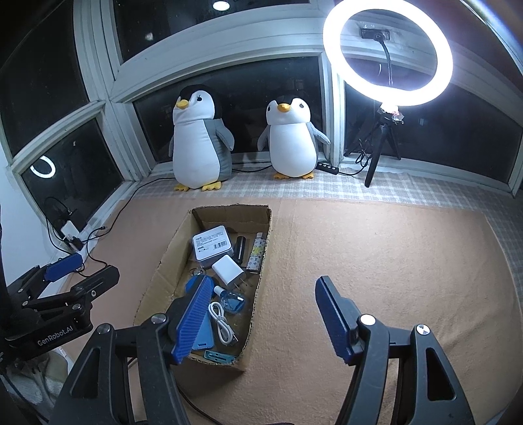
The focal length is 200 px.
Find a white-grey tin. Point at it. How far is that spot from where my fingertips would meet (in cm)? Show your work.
Where the fingertips would meet: at (264, 282), depth: about 12.9 cm
White-grey tin: at (212, 245), depth: about 34.6 cm
Forward = object depth - fingertip depth = 34.6 - 12.9 = 21.7 cm
Right of the fingertips: about -8.8 cm
Down from the fingertips: about -0.3 cm
Straight-line distance = sqrt(forward^2 + right^2 + down^2) = sqrt(21.7^2 + (-8.8)^2 + (-0.3)^2) = 23.4 cm
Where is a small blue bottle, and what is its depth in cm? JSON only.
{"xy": [231, 300], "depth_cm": 28.6}
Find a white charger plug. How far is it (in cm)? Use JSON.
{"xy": [228, 270], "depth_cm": 31.0}
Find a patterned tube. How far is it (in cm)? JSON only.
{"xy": [256, 255], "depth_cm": 33.4}
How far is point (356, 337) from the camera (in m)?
0.07
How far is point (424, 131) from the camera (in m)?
0.41
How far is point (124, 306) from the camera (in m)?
0.31
